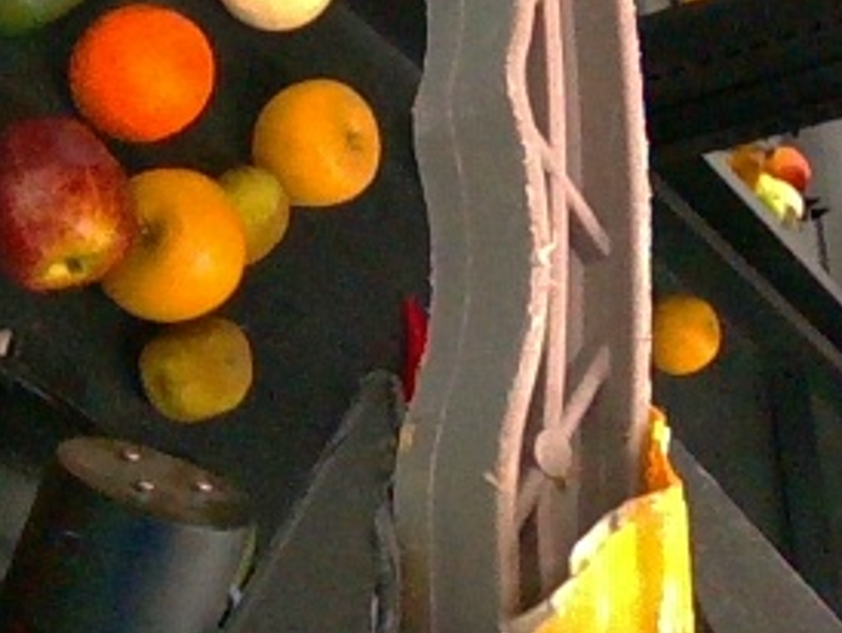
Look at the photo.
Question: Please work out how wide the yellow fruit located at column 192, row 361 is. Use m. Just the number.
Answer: 0.061

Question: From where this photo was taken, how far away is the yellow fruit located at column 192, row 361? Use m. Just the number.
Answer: 0.664

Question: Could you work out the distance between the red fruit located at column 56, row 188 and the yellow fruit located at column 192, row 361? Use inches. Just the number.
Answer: 5.2

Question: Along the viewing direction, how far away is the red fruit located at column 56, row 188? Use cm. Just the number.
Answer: 59.1

